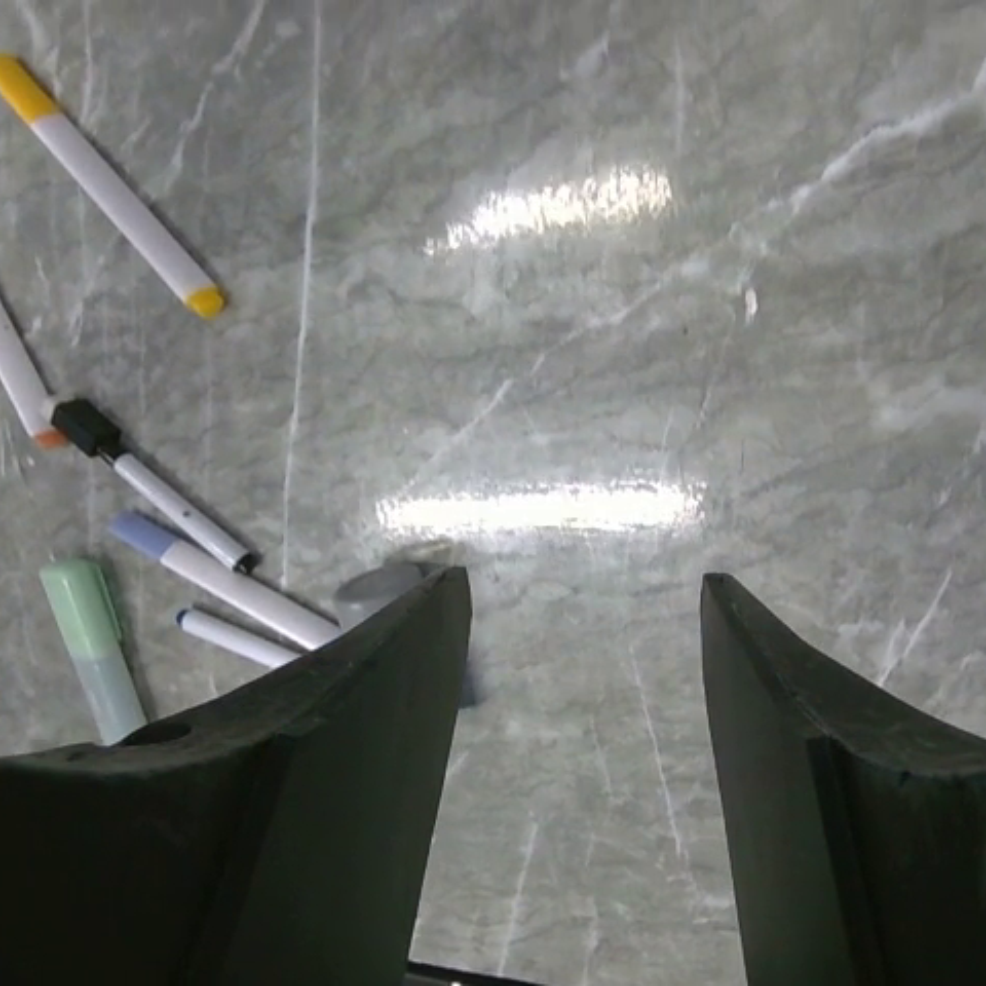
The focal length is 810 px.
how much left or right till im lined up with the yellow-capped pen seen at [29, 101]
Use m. 0.208 m to the left, approximately.
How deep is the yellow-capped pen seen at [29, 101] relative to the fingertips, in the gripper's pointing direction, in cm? 21.2 cm or so.
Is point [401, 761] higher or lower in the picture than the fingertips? Point [401, 761] is lower in the picture.
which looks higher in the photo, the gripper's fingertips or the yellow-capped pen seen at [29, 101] In the photo, the yellow-capped pen seen at [29, 101] appears higher than the gripper's fingertips.
